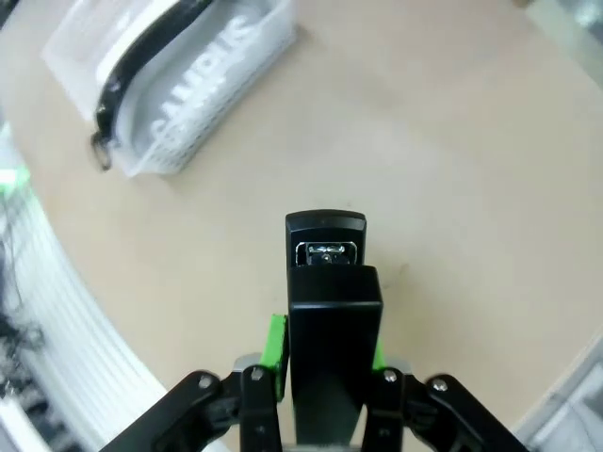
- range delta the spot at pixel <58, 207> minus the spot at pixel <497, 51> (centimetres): 15.4
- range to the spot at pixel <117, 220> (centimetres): 35.4
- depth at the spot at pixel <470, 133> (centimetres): 26.4
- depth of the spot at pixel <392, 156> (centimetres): 28.7
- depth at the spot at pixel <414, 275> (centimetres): 28.7
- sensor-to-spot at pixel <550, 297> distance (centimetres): 24.3
